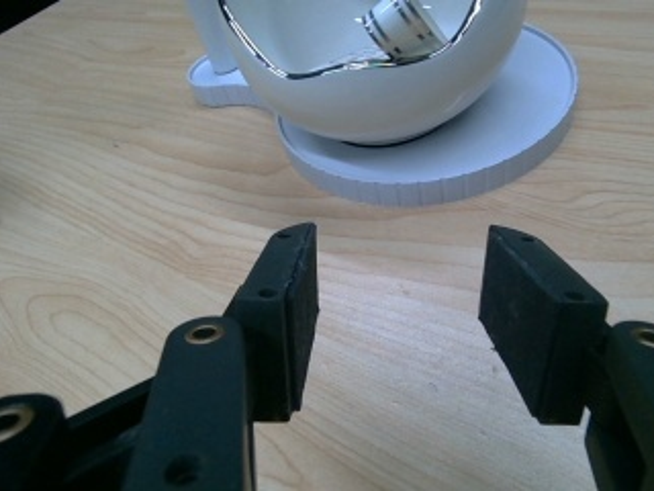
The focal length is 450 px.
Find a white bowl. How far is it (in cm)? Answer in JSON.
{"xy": [366, 97], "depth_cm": 17.2}
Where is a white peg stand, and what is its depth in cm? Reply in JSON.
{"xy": [436, 168], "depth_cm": 20.4}
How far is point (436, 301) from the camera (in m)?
0.18
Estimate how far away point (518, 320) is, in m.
0.09
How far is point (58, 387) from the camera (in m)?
0.19
